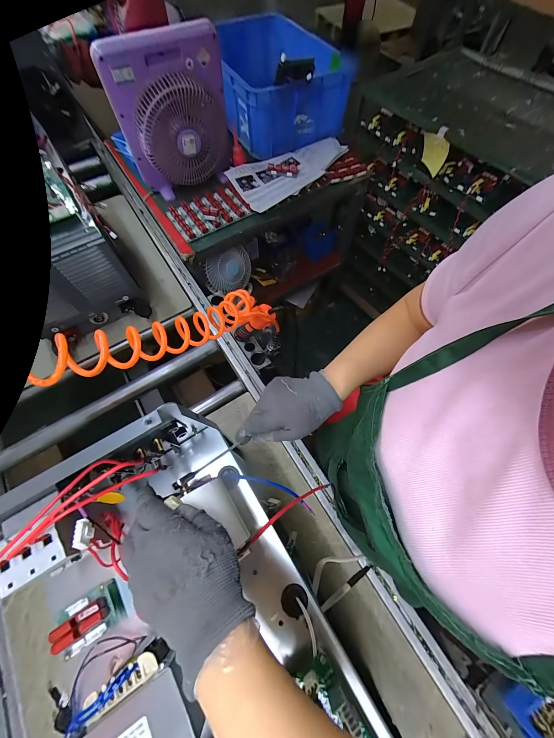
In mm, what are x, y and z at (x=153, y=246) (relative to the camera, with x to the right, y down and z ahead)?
(-402, -397, 865)

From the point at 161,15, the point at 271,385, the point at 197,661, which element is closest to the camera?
the point at 197,661

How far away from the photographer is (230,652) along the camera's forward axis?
18.0 cm

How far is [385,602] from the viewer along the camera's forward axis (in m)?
0.500

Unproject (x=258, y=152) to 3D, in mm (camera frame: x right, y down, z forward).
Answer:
(-65, -780, 959)

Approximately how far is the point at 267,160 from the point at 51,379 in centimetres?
99.0

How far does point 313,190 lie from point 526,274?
92.9 centimetres

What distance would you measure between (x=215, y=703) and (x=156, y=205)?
3.654 ft

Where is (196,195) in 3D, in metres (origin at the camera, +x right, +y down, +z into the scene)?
(-0.269, -0.580, 0.888)

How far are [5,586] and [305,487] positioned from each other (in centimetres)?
47.3

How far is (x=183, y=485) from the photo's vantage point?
31.5 centimetres

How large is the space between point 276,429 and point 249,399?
0.339m

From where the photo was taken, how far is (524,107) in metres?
0.878

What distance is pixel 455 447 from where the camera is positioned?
0.184 metres

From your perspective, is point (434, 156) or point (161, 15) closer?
point (434, 156)

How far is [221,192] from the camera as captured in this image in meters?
0.881

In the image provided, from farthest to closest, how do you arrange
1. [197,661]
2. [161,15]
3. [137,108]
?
[161,15] → [137,108] → [197,661]

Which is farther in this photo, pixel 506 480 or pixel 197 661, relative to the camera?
pixel 197 661

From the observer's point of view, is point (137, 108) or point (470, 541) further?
point (137, 108)

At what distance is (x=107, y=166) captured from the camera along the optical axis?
1.043 metres

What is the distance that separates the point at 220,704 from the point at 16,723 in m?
0.605

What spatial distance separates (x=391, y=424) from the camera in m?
0.232

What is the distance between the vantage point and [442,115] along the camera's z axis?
835mm
